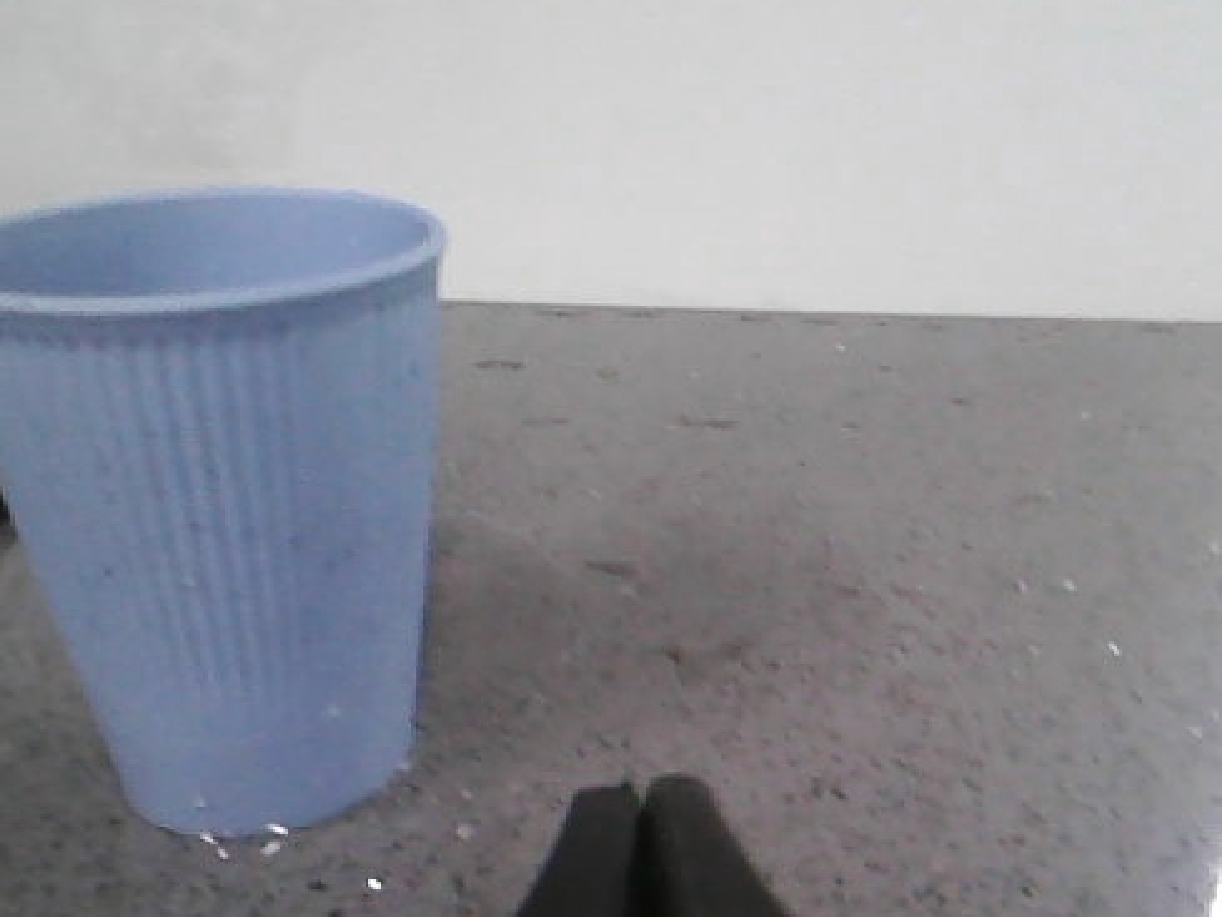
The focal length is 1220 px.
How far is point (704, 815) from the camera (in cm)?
10.2
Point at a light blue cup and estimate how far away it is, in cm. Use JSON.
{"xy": [199, 367], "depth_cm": 18.1}
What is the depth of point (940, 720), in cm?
26.5
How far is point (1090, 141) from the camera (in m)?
0.510
